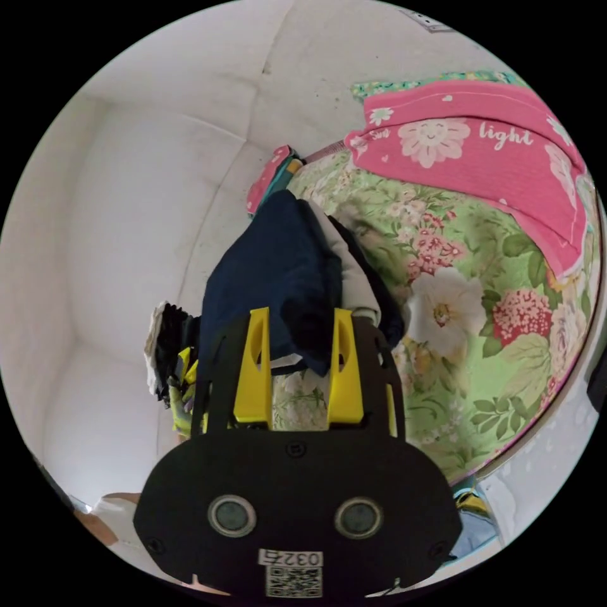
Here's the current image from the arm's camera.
The point at (377, 241) is at a depth of 23 cm.
The scene depth at the point at (207, 245) is 101 cm.
Out of the point at (403, 218) and the point at (262, 179), closest to the camera is the point at (403, 218).
Looking through the camera, the point at (453, 314) is about 12 cm away.
